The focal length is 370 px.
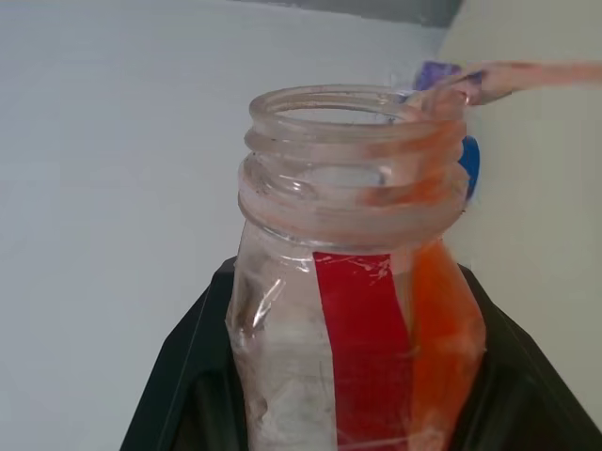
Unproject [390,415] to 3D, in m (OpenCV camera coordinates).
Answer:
(0.015, 0.033, 0.064)

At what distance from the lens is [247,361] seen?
0.215ft

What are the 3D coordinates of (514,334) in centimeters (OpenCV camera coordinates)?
(4.1, 2.1, 7.1)

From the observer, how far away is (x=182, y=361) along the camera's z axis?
0.206ft

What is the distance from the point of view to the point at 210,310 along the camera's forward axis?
2.76 inches

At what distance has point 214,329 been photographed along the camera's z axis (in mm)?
67

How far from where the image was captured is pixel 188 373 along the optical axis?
6.0cm

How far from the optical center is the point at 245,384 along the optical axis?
0.219 feet

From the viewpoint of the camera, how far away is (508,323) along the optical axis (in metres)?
0.07

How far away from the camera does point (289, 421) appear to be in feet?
0.22

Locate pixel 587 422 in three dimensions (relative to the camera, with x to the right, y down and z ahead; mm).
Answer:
(46, 32, 60)

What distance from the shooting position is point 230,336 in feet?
0.22
